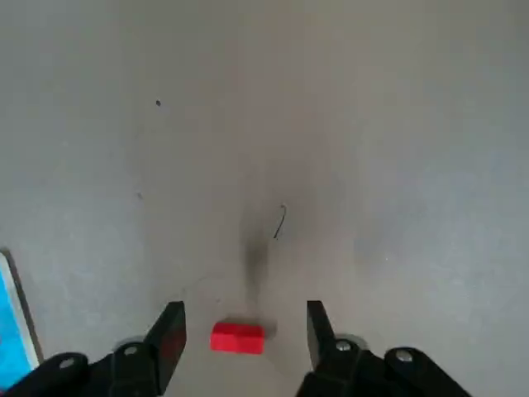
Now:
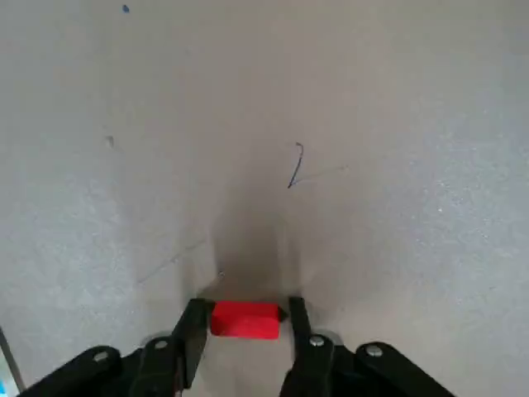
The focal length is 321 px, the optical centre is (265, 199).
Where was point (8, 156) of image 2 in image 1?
[56, 203]
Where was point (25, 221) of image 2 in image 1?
[64, 253]
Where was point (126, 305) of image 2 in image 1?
[141, 324]
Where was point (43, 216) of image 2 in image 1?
[79, 250]
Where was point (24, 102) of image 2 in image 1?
[73, 163]
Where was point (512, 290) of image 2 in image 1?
[440, 322]
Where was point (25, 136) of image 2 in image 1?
[71, 188]
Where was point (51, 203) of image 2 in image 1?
[87, 240]
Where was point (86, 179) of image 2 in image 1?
[116, 223]
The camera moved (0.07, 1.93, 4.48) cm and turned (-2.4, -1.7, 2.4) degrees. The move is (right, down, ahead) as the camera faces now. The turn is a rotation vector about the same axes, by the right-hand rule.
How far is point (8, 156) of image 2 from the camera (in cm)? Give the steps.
Same point in image 1: (56, 203)
Lens distortion: small
Corrected for the turn = (56, 203) rotated by (2.4, 1.7, -2.4) degrees = (69, 198)
Shift in x = 69 − 8 = 61 px
Pixels from centre = 69 − 265 = -196 px
Depth = (focal length × move right − pixels from centre × move ahead) / shift = (321 × 0.07 − (-196) × 4.48) / 61 = (22.47 − (-878.08)) / 61 = 900.55 / 61 = 14.8 cm
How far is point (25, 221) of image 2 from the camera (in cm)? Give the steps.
Same point in image 1: (64, 253)
Lens distortion: small
Corrected for the turn = (64, 253) rotated by (2.4, 1.7, -2.4) degrees = (80, 246)
Shift in x = 80 − 25 = 55 px
Pixels from centre = 80 − 265 = -185 px
Depth = (focal length × move right − pixels from centre × move ahead) / shift = (321 × 0.07 − (-185) × 4.48) / 55 = (22.47 − (-828.8)) / 55 = 851.27 / 55 = 15.5 cm
